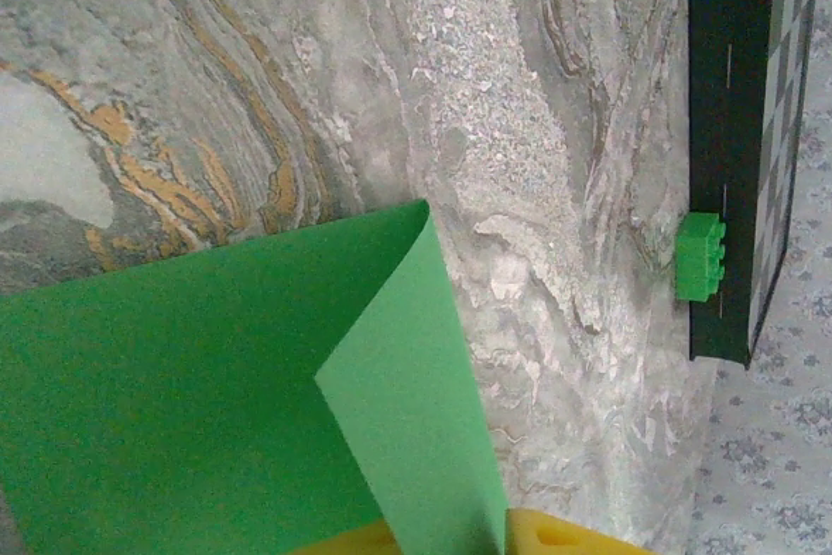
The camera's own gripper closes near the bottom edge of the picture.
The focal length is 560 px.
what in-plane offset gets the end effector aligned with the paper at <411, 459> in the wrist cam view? left by 7 millimeters, up by 29 millimeters
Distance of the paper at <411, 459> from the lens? 66 millimeters
